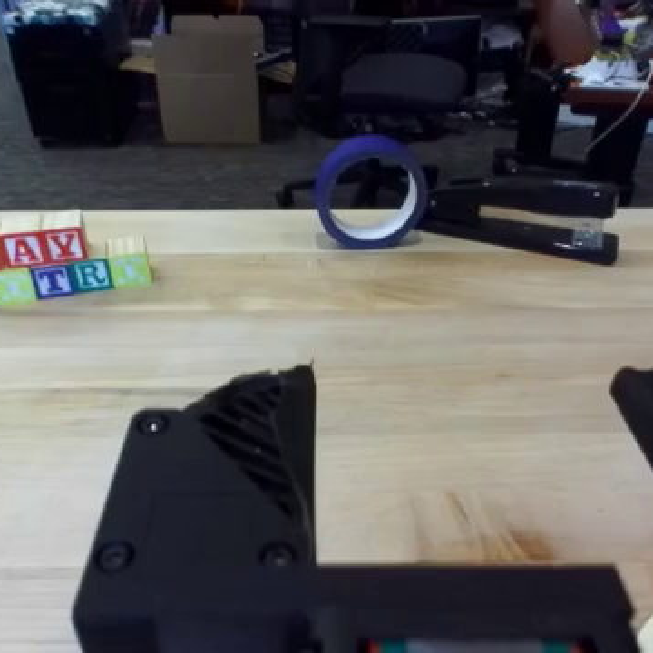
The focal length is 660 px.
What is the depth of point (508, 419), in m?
0.42
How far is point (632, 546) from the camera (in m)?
0.34
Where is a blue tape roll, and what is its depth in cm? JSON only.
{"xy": [383, 234], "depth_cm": 59.3}
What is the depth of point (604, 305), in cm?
52.7
